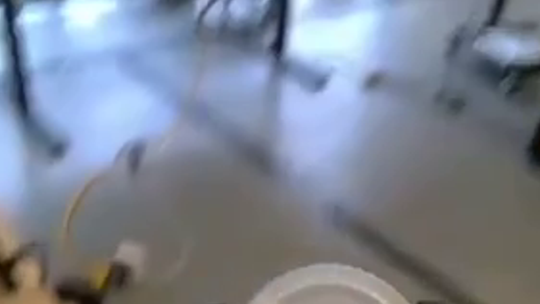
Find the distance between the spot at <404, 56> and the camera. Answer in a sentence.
From the viewpoint of this photo, the spot at <404, 56> is 3.60 m away.

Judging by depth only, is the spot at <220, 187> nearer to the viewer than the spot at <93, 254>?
nope

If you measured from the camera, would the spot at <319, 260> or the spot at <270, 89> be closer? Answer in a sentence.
Between the spot at <319, 260> and the spot at <270, 89>, the one more in the foreground is the spot at <319, 260>.

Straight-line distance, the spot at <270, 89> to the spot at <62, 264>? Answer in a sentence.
The Euclidean distance from the spot at <270, 89> to the spot at <62, 264> measures 1.51 m.

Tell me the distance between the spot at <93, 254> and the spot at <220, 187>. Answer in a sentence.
In the real scene, the spot at <93, 254> and the spot at <220, 187> are separated by 0.58 m, point to point.

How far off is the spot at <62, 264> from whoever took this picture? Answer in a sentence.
The depth of the spot at <62, 264> is 1.92 m.

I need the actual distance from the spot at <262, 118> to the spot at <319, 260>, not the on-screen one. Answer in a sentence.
The segment joining the spot at <262, 118> and the spot at <319, 260> has a length of 0.98 m.

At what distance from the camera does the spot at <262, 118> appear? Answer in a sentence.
The spot at <262, 118> sits 2.86 m from the camera.

